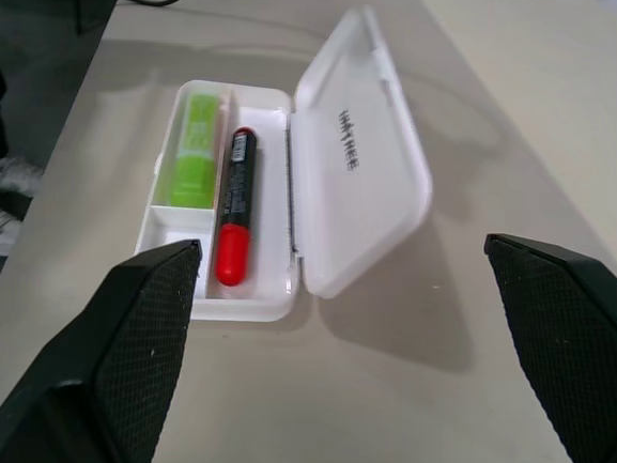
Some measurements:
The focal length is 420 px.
From where the picture was taken, the spot at (x=349, y=232) is about 0.215 metres away.
The actual distance between the spot at (x=349, y=232) and the spot at (x=585, y=293) is close to 0.149 metres.
The distance from the camera to the spot at (x=150, y=4) exceeds that to the spot at (x=585, y=293) by 0.345 metres.
For the spot at (x=422, y=215) versus the spot at (x=606, y=232), closer to the camera is the spot at (x=422, y=215).
Of the spot at (x=512, y=244) and the spot at (x=400, y=142), nearest the camera position is the spot at (x=512, y=244).
Measured in 3D, the distance from the spot at (x=400, y=142) to the spot at (x=512, y=244) is 0.109 metres.
Straight-line distance, the spot at (x=606, y=232) to the spot at (x=150, y=4): 0.455 metres.
